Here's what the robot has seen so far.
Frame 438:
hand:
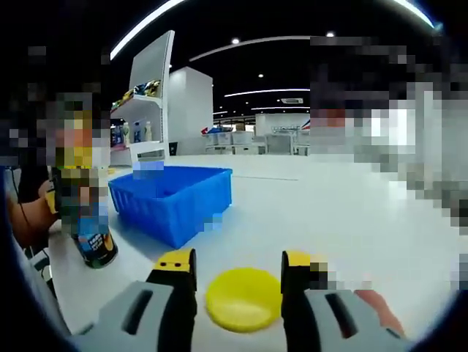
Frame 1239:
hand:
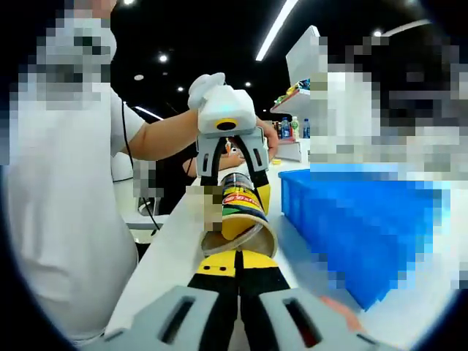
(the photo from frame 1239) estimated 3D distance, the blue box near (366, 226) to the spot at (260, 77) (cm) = 436
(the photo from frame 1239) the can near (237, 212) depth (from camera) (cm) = 12
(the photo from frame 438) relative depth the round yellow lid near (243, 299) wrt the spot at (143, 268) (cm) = -3
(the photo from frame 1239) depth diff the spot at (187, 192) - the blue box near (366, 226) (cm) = 37
